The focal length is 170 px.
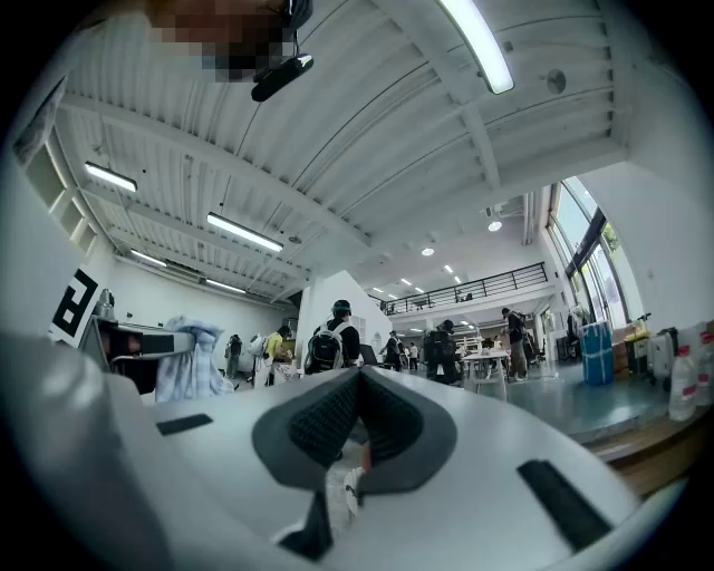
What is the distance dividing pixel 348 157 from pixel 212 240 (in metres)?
2.979

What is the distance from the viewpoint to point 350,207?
2139 millimetres

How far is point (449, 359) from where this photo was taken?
89.80 inches

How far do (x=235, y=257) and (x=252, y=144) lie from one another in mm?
2863

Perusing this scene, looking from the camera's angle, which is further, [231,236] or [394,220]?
[231,236]

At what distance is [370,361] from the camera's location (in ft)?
9.013

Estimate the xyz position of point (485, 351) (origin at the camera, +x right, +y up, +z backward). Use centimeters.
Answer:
(167.5, -89.9, -189.5)

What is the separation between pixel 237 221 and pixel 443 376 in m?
4.113

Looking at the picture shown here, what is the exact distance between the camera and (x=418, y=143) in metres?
1.286

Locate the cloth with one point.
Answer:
(189, 360)

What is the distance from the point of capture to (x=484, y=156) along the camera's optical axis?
1146mm

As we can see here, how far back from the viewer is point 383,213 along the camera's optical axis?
2.217 m

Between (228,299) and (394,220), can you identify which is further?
(228,299)

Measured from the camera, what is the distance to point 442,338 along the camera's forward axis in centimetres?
242.3

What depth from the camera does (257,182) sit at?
59.96 inches

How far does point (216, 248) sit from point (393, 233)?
3.677m

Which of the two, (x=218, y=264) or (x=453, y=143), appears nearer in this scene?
(x=453, y=143)

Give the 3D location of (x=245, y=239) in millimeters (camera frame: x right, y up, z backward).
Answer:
(-2185, 874, -2758)
